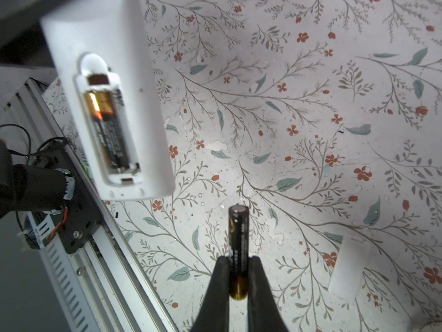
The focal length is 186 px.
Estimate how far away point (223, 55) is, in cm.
30.2
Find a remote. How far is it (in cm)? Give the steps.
Pixel: (140, 86)
Edges: (69, 107), (156, 91)
Size in the image = sqrt((156 - 69)^2 + (107 - 91)^2) = 88 px
Real size: about 4.9 cm
Depth = focal length * real size / size in the image = 186 * 4.9 / 88 = 10.4 cm
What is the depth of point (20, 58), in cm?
11.5
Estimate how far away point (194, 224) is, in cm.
25.0
